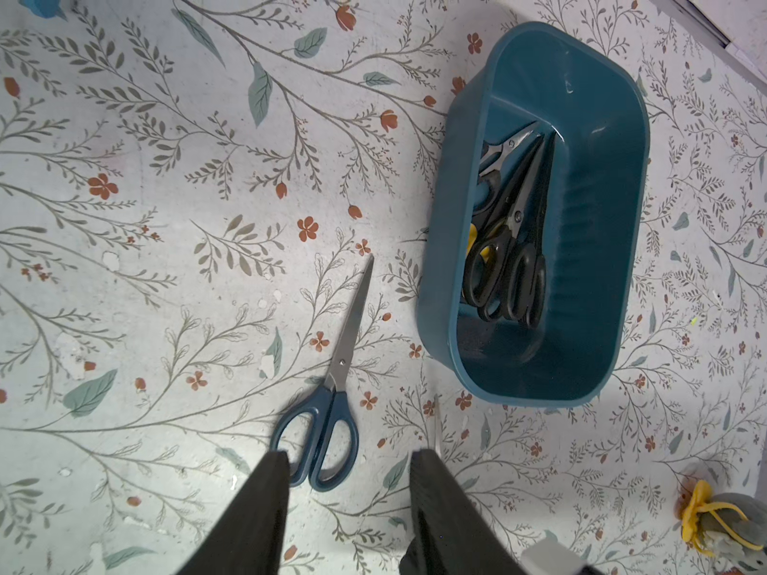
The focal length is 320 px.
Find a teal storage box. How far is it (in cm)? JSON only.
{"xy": [591, 224], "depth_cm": 28.3}
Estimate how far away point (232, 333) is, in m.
0.214
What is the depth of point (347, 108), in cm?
23.0
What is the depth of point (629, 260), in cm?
25.2
